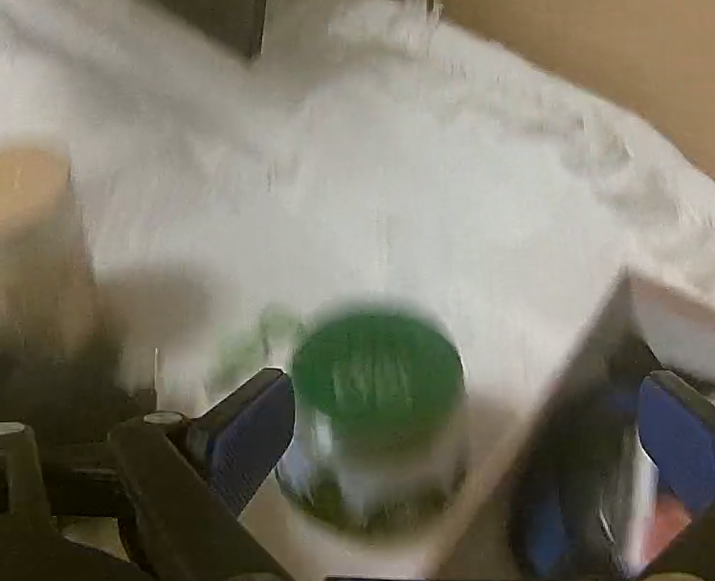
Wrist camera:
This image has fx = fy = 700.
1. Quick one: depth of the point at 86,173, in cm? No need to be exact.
41 centimetres.
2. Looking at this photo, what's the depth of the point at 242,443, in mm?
105 millimetres.
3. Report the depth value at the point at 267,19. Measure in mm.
427 millimetres.
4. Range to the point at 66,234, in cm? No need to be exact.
30 centimetres.
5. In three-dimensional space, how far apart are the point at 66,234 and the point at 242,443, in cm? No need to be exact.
23 centimetres.
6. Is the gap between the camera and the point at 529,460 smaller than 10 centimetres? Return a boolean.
False
